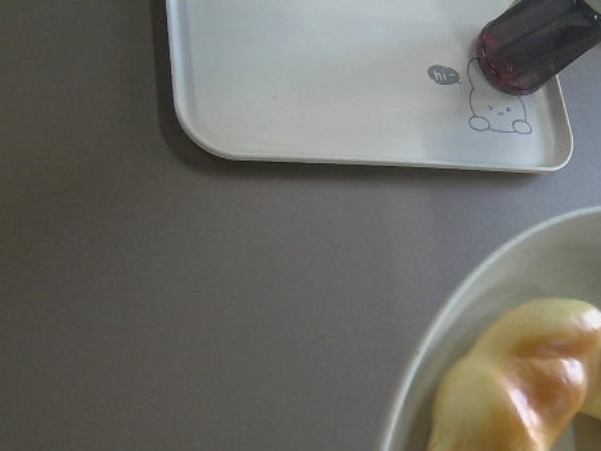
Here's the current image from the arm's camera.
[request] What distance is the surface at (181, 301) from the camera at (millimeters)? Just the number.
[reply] 337
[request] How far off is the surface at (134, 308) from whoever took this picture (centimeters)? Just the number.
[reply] 32.7
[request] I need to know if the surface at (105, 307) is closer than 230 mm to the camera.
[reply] No
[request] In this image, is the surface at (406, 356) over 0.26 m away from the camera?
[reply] Yes
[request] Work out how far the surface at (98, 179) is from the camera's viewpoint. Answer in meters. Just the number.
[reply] 0.343
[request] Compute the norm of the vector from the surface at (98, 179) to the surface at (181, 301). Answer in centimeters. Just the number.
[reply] 7.9
